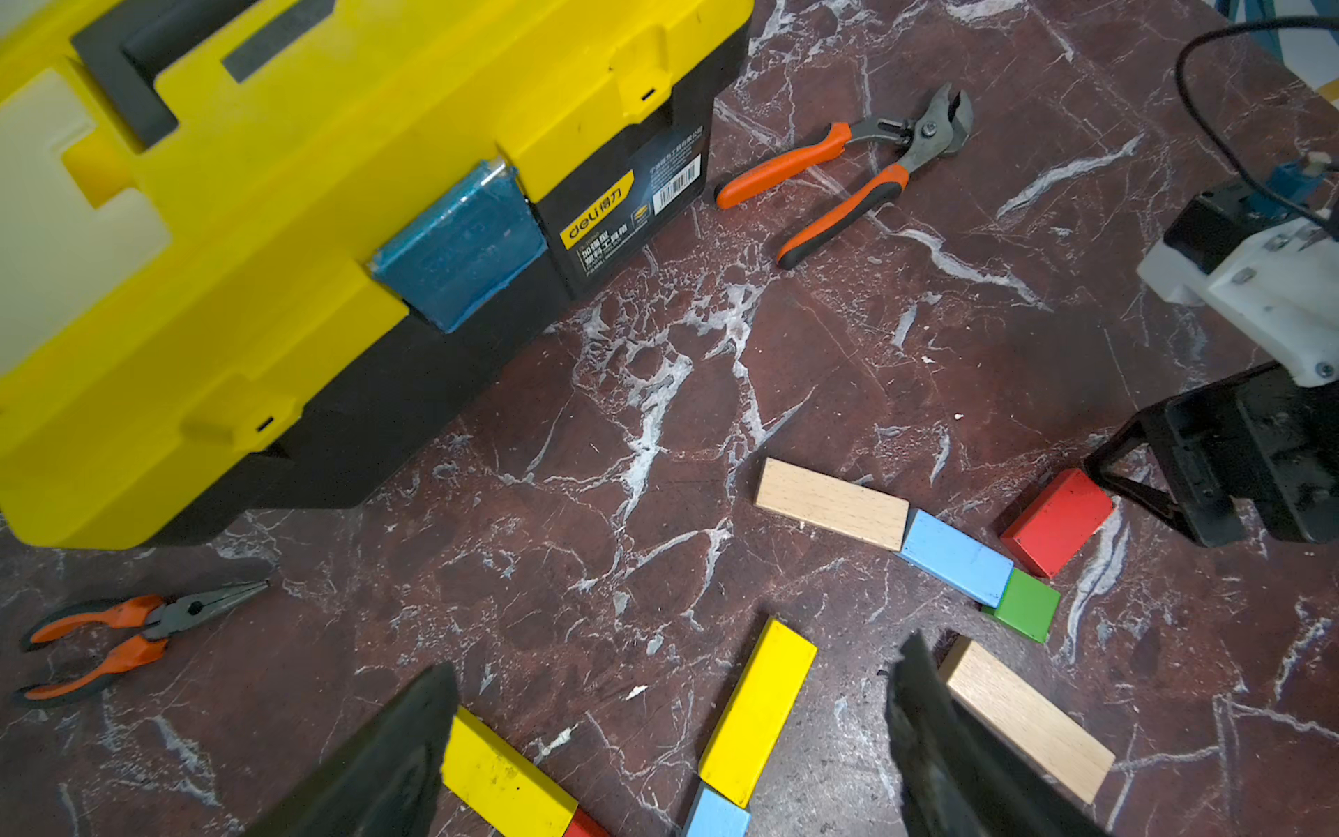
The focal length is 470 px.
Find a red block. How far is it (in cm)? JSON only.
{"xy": [1062, 518], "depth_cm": 28.3}
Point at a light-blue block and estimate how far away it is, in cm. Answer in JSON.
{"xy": [941, 550], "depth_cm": 28.2}
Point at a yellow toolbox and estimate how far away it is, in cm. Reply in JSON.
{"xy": [318, 196], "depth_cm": 15.5}
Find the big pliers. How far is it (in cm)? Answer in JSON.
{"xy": [932, 137], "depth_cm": 34.1}
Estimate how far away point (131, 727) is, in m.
0.29
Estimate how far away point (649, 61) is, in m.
0.20
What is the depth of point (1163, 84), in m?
0.36
